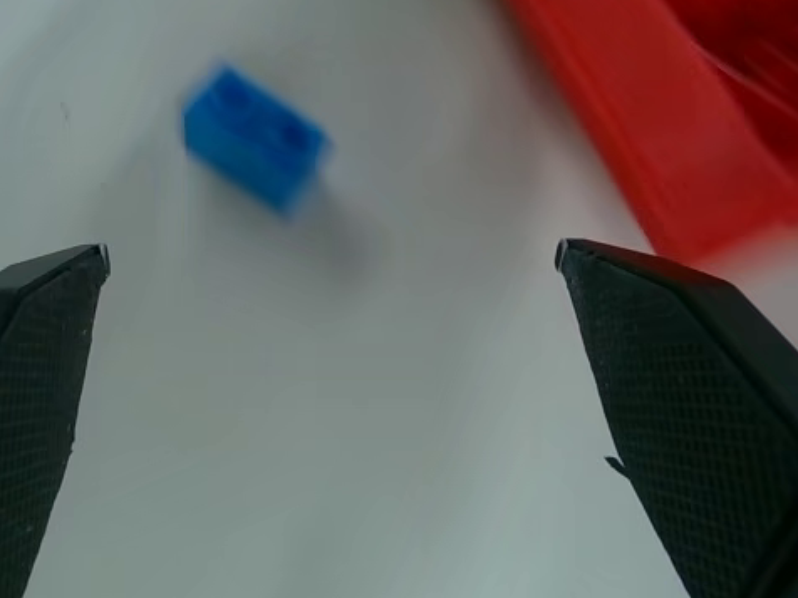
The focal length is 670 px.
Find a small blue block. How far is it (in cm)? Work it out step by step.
Location: (242, 129)
Edges: (194, 99), (314, 180)
Size in pixels = √((314 − 194)² + (180 − 99)²) = 145 px
True size ≈ 3.4 cm
Distance from the camera = focal length × true size ÷ size in pixels = 670 × 3.4 ÷ 145 = 15.7 cm
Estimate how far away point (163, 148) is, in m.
0.17
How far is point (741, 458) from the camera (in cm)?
6.3
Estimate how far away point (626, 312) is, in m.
0.08
